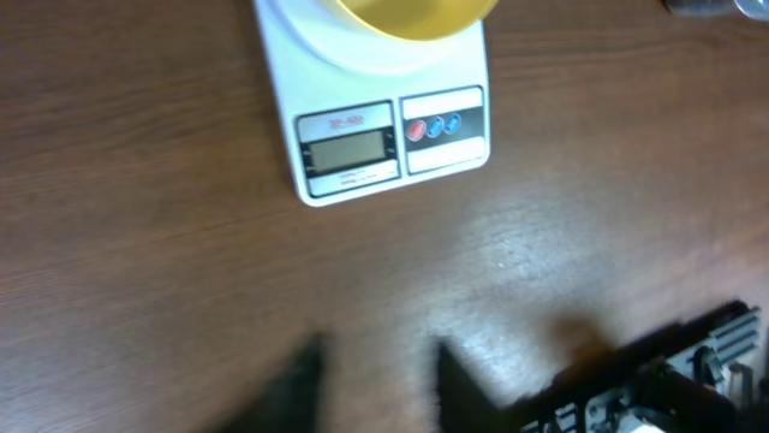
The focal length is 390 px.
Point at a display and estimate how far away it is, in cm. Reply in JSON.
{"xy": [349, 150], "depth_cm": 26.6}
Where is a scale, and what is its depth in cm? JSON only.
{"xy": [382, 96], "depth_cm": 26.3}
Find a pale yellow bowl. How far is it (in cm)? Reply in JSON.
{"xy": [412, 19], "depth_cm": 23.6}
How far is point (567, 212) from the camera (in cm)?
37.0
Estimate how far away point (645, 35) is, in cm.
36.6
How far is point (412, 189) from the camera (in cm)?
30.8
